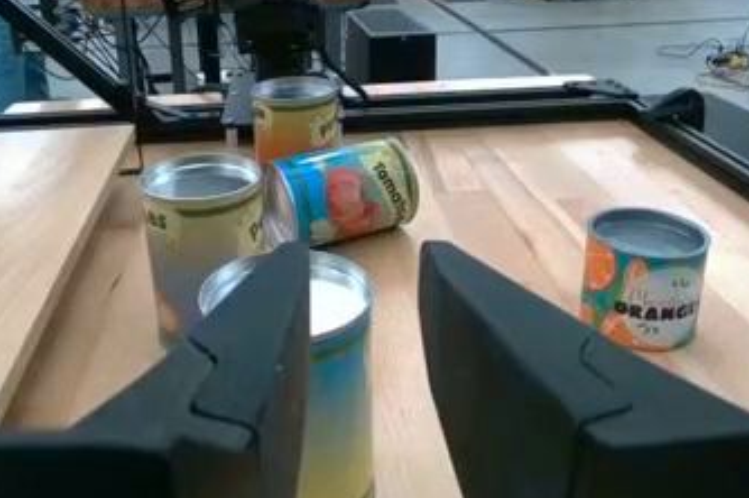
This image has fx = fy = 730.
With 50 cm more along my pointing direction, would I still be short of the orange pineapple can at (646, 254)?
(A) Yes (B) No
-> B
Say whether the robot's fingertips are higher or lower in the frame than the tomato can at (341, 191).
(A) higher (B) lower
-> B
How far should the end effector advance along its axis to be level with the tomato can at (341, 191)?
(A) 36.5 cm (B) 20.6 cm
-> A
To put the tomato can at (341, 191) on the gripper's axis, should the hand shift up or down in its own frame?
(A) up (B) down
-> B
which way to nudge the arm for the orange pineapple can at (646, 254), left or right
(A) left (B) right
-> B
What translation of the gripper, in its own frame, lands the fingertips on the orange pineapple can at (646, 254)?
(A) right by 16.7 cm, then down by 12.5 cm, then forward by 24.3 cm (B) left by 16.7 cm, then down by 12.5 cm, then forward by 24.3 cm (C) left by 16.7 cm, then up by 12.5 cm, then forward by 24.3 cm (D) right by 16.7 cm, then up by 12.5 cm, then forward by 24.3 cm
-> A
